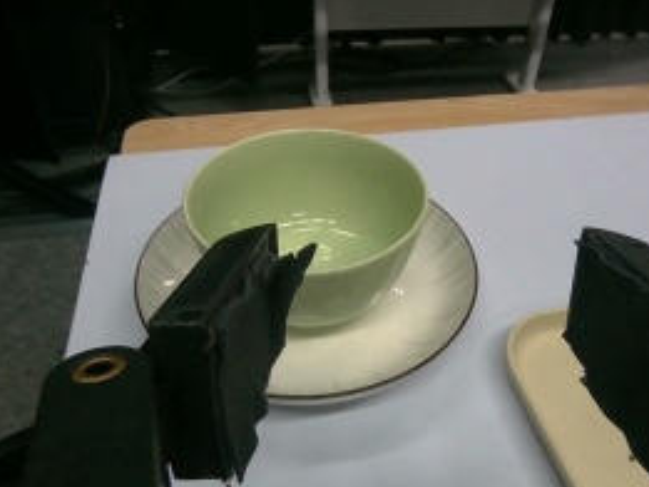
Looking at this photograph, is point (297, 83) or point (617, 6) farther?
point (617, 6)

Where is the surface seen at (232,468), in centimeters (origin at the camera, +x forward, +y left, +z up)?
(7.7, 1.3, -3.2)

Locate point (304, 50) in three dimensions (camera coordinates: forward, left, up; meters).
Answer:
(1.978, 0.067, 0.698)

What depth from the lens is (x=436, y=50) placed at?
2142mm

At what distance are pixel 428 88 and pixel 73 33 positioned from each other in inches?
43.87

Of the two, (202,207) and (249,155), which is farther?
(249,155)

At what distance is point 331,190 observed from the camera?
33.0 cm

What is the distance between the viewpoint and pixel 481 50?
2.163m

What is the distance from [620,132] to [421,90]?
4.857 ft

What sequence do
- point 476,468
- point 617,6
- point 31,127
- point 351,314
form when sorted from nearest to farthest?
point 476,468, point 351,314, point 31,127, point 617,6

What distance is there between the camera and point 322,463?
0.239 m

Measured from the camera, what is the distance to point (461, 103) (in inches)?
21.45

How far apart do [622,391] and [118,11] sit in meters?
1.692

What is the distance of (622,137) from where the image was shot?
45.8 centimetres

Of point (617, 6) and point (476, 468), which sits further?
point (617, 6)

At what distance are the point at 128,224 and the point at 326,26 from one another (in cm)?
143.9

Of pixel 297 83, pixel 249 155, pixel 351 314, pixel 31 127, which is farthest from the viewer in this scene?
pixel 297 83

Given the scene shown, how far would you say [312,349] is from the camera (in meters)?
0.282

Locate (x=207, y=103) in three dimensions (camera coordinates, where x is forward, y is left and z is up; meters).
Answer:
(1.829, 0.379, 0.462)

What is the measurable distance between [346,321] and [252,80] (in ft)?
5.129

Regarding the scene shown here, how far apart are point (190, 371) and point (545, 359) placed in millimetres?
245

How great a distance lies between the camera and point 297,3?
5.935 feet

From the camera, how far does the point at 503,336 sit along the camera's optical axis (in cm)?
29.1
